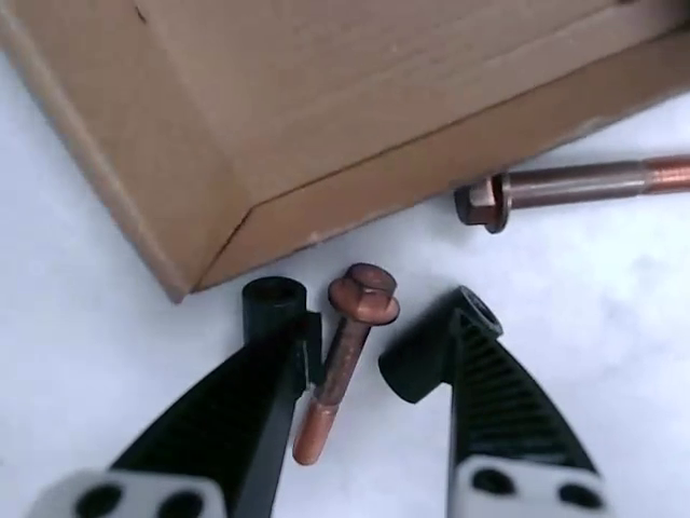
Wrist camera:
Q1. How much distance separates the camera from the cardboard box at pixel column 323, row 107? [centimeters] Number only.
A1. 13.8

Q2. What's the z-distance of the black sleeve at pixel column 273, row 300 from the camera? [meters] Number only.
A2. 0.141

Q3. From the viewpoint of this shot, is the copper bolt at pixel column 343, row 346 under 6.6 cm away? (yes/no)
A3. no

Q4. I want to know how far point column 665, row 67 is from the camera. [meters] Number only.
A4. 0.113

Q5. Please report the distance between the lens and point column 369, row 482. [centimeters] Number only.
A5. 18.2

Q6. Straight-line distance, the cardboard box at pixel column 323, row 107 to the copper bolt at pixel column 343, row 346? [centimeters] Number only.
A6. 7.3

